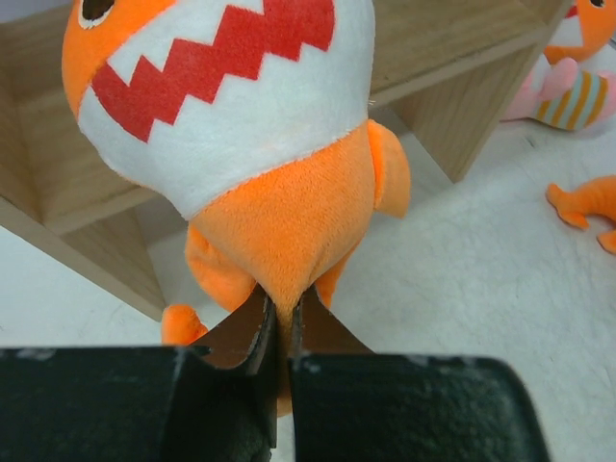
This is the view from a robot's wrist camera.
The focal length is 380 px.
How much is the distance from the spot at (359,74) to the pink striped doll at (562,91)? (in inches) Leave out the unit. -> 17.5
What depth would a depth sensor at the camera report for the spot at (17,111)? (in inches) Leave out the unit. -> 9.8
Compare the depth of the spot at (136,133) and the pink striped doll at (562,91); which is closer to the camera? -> spot at (136,133)
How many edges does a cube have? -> A cube has twelve edges.
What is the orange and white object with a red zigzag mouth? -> It is a plush toy.
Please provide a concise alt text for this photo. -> A robotic gripper grasps a soft toy in front of a wooden shelf unit on a pale surface.
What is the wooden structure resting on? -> The wooden structure is resting on a white surface.
